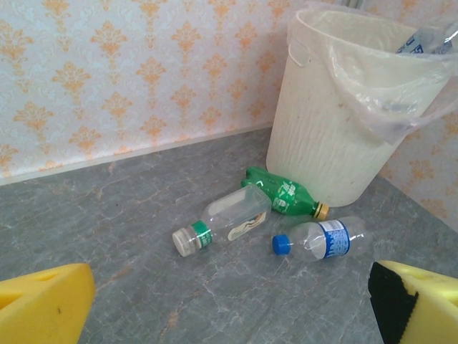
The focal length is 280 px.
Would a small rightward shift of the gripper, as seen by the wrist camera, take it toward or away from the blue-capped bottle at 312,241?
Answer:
toward
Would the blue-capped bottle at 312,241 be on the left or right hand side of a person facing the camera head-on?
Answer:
left
